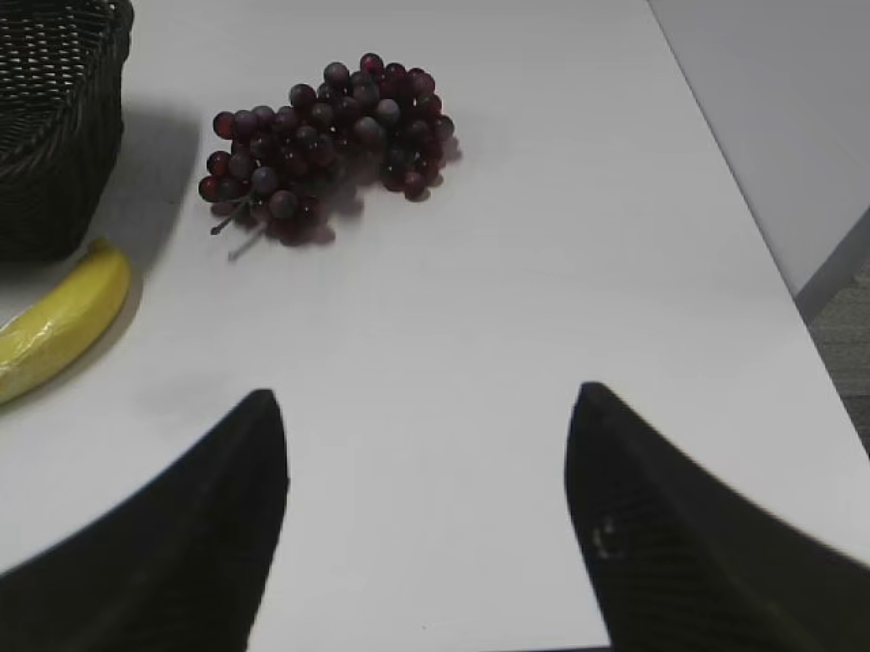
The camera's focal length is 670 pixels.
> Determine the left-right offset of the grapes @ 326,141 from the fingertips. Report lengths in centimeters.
Approximately 5.5 cm left.
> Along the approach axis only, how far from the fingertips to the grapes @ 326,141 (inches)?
Around 11.5 in forward.
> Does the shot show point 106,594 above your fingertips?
No.
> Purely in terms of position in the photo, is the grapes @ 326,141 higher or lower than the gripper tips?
The grapes @ 326,141 is higher in the photo.
